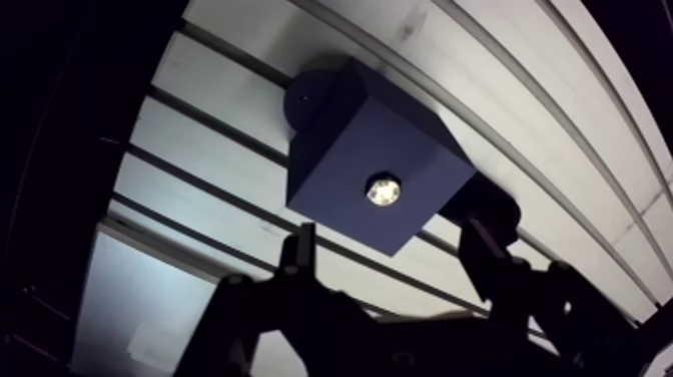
Say how much deeper pixel (524, 218) sits than pixel (300, 62). Report lengths in centimetres. Just the number.
8.3
Say how much deeper pixel (422, 275) sits than pixel (148, 247). Report lengths in centimetres. Just the number.
4.7
Could you estimate how far pixel (640, 129) is from the camera, in centimetres? Just the number.
26.1
what depth is pixel (632, 163) at
Report lengths in centimetres. Just the number.
28.2
